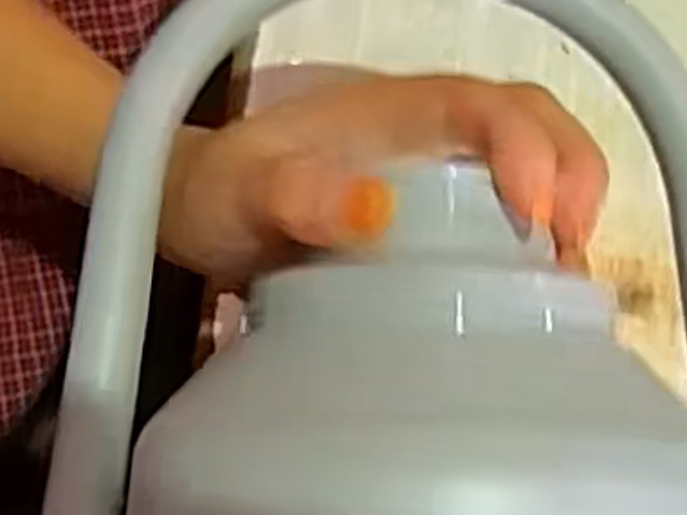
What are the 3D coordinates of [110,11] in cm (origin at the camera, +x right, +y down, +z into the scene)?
(-10.6, -11.2, 51.2)

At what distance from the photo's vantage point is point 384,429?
23.7cm

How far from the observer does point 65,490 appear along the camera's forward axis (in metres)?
0.296

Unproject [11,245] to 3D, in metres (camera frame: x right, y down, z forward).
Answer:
(-0.168, -0.006, 0.566)

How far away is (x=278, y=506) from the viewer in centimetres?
24.0

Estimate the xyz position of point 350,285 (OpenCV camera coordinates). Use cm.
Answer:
(0.2, 0.7, 27.8)

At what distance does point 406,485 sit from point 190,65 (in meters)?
0.149

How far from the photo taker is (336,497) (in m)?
0.234

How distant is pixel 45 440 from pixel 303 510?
39.51 inches

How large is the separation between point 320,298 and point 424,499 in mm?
65

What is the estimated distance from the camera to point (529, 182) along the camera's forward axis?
28.4 centimetres

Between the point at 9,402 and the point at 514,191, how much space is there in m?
0.374

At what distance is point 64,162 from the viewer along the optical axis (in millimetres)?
393

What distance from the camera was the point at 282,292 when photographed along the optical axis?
0.943ft

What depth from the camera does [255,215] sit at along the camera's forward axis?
0.297 metres

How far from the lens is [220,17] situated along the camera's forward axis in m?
0.331

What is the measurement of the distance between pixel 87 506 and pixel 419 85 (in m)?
0.143
